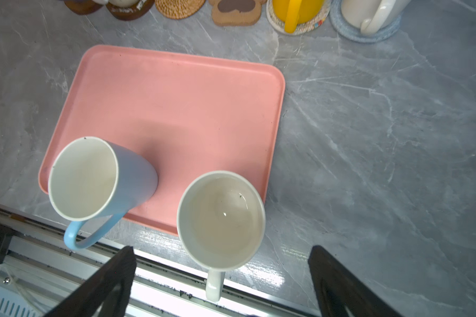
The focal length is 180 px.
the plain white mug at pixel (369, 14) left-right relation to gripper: right
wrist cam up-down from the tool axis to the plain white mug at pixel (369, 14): 138 mm up
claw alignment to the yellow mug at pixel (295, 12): 94 mm right, 136 mm up
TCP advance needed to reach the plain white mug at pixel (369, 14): 242 mm
